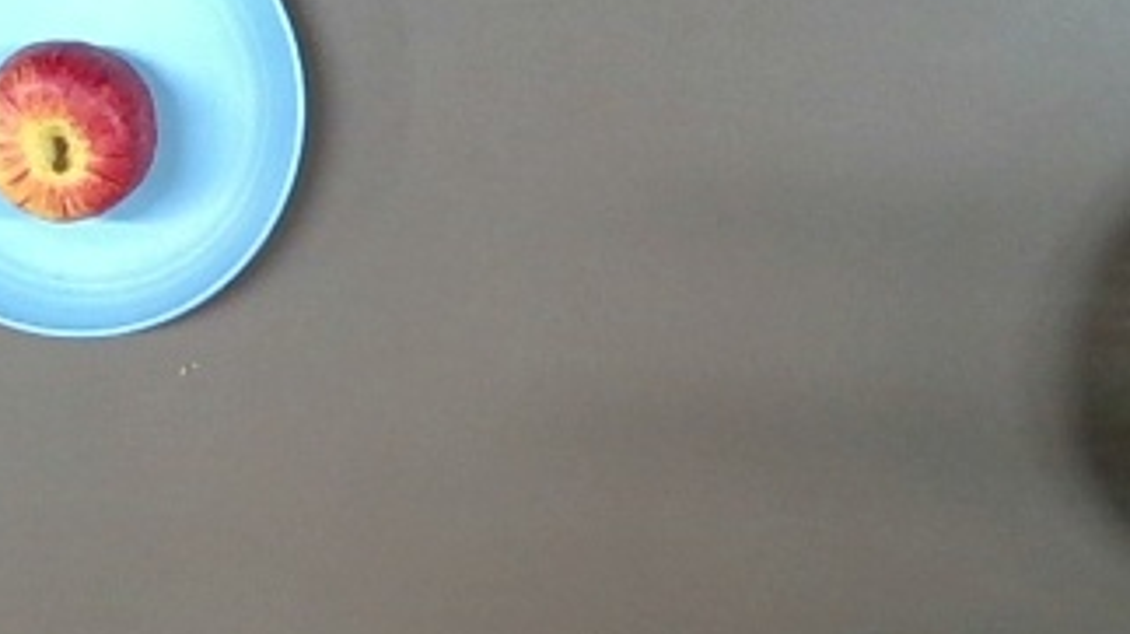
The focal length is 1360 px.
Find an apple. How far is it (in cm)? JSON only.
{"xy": [68, 113], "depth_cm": 52.4}
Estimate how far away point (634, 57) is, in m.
0.582
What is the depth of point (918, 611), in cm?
64.1
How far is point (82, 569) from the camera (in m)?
0.635
